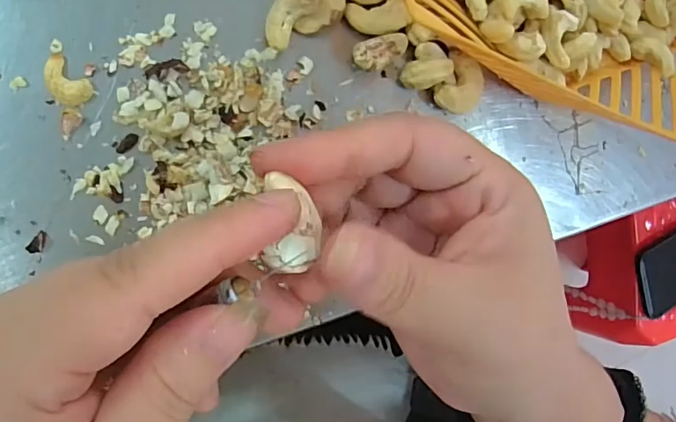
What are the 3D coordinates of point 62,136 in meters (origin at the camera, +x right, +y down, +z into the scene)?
(-0.112, -0.035, 0.203)

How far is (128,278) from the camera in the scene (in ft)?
0.33

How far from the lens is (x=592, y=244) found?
1.879 feet

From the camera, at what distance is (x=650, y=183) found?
259mm

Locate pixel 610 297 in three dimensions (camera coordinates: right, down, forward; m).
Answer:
(0.313, 0.082, 0.556)

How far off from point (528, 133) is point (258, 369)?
20.9 centimetres

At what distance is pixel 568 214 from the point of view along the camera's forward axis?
250 mm

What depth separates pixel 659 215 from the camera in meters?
0.52

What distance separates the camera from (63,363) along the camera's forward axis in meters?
0.09

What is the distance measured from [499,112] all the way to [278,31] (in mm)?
103

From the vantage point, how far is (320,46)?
222 mm

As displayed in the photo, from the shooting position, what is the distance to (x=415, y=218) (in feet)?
0.52

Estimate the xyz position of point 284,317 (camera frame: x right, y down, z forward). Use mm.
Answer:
(-14, 28, 139)

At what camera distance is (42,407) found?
3.64 inches

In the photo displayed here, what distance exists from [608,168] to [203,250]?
22.2cm
